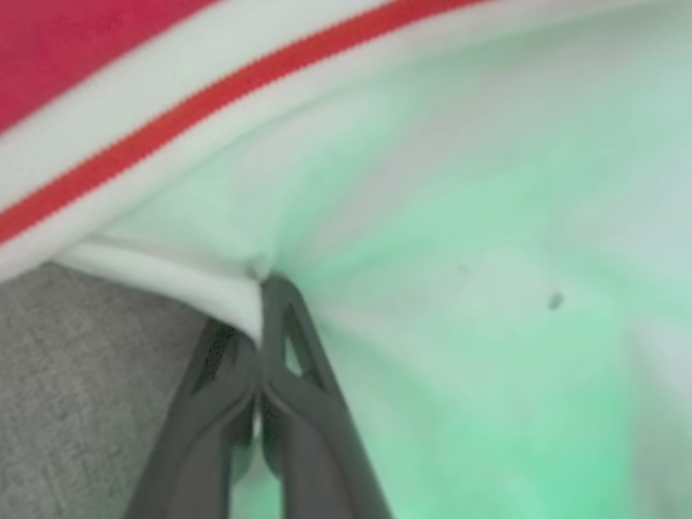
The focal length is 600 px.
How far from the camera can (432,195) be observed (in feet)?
0.292

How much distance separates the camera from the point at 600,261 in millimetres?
97

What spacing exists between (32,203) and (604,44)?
0.083m

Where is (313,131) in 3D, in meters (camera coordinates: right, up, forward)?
(-0.004, 0.018, 0.083)

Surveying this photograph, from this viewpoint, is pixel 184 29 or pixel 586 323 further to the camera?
pixel 586 323

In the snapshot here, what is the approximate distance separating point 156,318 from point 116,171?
0.024m

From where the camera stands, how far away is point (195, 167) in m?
0.079

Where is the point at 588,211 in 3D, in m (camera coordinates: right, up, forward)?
(0.035, 0.007, 0.095)

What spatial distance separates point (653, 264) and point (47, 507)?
10.0 centimetres

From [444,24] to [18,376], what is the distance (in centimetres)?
8.1

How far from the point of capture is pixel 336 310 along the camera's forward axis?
0.295 feet

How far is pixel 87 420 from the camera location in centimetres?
9.0

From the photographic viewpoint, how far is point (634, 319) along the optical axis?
100mm

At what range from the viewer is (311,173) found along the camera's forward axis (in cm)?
8.4

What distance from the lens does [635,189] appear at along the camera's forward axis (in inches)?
3.77

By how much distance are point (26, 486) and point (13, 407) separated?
1.3 cm

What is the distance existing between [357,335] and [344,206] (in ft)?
0.063

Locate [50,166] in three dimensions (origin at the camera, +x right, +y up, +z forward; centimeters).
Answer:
(-3.9, 1.2, 7.4)

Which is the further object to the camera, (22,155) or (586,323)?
(586,323)

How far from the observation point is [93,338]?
8.7 cm
